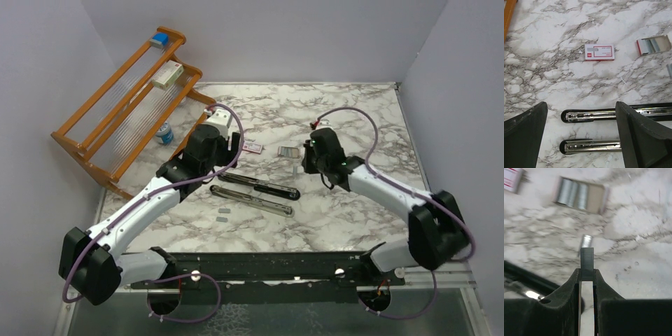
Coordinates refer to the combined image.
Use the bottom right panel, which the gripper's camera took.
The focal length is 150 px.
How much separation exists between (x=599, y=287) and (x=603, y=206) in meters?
0.157

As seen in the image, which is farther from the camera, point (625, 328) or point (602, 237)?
point (602, 237)

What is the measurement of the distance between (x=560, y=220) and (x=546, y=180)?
0.215 feet

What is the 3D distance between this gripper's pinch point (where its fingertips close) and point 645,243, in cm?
11.1

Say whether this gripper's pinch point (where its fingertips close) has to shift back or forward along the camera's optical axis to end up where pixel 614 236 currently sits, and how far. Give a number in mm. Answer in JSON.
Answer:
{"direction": "forward", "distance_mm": 75}

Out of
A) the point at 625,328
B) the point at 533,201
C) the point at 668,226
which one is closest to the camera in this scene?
the point at 625,328

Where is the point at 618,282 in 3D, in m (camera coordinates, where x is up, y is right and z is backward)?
(-0.046, 0.047, -0.226)

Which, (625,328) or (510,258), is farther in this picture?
(510,258)

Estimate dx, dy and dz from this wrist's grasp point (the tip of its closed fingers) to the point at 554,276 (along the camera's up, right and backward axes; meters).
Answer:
(-0.019, -0.054, -0.094)

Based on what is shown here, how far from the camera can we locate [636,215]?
21.7 centimetres

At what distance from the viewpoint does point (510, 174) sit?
236 mm

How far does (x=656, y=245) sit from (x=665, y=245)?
14 millimetres

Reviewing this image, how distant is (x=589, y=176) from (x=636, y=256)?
138 millimetres

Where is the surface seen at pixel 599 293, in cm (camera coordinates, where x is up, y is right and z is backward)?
(-2.3, 0.7, -8.4)

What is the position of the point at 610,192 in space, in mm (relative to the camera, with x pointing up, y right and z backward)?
(86, 33, -222)

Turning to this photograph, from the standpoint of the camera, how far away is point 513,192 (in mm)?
239

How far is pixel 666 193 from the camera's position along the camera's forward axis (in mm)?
209

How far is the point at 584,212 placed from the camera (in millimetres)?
230

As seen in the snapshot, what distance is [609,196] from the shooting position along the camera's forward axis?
0.222 meters

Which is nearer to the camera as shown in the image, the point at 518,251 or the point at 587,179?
the point at 587,179

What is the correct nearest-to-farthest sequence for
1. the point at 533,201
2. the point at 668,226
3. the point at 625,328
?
the point at 625,328 → the point at 668,226 → the point at 533,201

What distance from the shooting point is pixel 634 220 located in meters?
0.218

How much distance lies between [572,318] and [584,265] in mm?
81

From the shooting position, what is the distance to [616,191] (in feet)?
0.722

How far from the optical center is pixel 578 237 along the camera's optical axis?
0.766 feet

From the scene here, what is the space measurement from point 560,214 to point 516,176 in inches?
3.50

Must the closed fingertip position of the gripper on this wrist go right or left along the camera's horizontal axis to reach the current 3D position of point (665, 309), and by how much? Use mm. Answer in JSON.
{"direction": "right", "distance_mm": 16}
